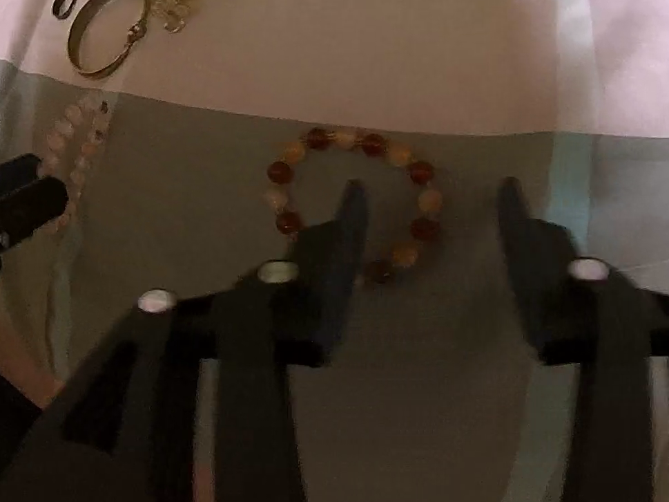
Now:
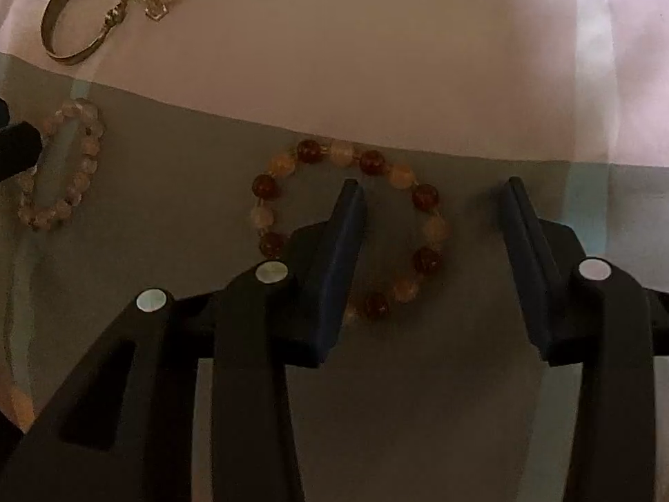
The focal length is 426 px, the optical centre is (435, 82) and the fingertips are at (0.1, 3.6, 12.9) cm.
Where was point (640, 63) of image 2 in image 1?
[618, 42]
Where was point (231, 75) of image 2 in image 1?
[246, 76]
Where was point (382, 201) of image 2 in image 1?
[382, 180]
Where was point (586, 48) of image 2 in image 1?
[566, 31]
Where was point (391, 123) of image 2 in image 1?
[389, 110]
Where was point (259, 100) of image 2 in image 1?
[272, 97]
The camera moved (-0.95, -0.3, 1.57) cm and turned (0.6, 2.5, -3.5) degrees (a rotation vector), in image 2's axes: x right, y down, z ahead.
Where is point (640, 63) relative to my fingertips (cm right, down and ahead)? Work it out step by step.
Match in image 1: (618, 42)
Lens distortion: too large to triangulate
Depth ~ 14.4 cm
Right of the camera ~ 7.6 cm
Down from the camera ~ -0.7 cm
Offset = (right, down, depth) - fingertips = (7.6, -0.7, 14.4) - (0.1, 3.6, 12.9) = (7.5, -4.3, 1.5) cm
If I closed now, would that point be between the fingertips? no
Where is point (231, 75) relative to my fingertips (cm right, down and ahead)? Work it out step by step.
Match in image 1: (246, 76)
Lens distortion: too large to triangulate
Depth ~ 14.2 cm
Right of the camera ~ -7.4 cm
Down from the camera ~ -0.3 cm
Offset = (right, down, depth) - fingertips = (-7.4, -0.3, 14.2) - (0.1, 3.6, 12.9) = (-7.5, -3.9, 1.3) cm
If I closed now, would that point be between the fingertips? no
